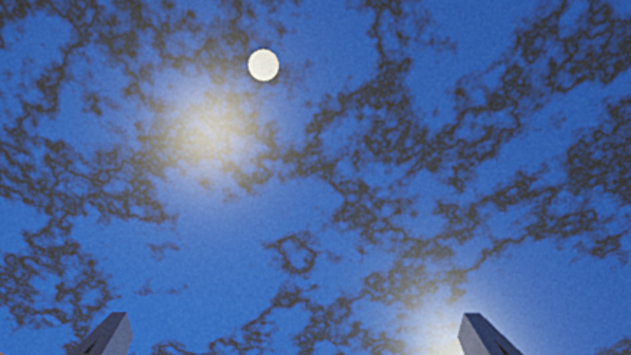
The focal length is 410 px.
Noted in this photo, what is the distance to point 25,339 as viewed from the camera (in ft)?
1.567

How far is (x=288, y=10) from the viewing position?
332 mm

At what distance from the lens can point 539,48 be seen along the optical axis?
1.170 ft

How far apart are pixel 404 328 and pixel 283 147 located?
0.271 metres

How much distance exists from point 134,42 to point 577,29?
14.20 inches

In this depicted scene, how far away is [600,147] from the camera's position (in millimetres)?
399

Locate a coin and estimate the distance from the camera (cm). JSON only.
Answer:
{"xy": [263, 65], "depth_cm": 34.8}

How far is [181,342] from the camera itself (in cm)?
48.9

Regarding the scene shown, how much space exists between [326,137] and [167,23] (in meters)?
0.167

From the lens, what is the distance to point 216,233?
0.421 m

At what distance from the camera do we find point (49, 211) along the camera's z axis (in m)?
0.401

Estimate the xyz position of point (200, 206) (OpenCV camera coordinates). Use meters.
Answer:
(-0.118, 0.029, 0.406)

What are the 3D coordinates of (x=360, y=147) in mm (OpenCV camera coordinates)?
(40, -28, 387)

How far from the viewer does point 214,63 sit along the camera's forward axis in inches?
13.65
